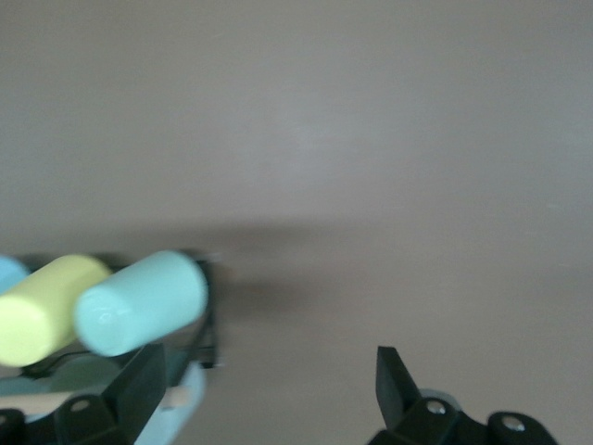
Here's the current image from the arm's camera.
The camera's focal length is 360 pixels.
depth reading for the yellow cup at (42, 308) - 0.270 m
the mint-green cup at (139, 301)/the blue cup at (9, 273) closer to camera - The mint-green cup
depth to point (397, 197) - 0.433 m
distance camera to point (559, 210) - 0.446 m
